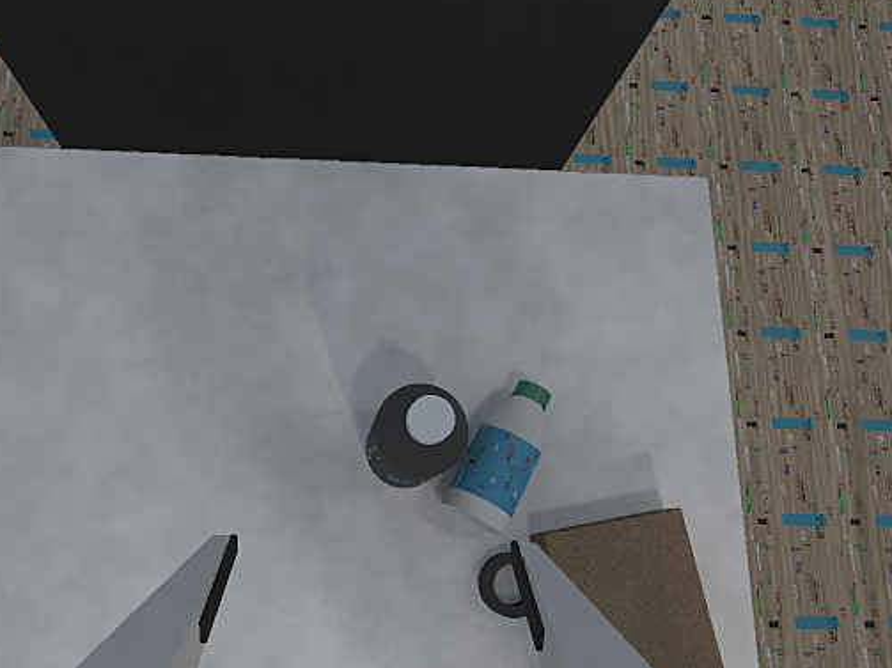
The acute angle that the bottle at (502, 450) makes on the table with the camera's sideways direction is 63°.
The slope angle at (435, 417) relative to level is 0°.
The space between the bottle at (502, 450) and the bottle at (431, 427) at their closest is 1.2 centimeters.
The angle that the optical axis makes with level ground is 72°.
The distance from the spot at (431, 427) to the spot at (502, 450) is 13.6 centimeters.
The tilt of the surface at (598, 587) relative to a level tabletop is 0°.
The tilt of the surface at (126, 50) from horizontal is 90°.
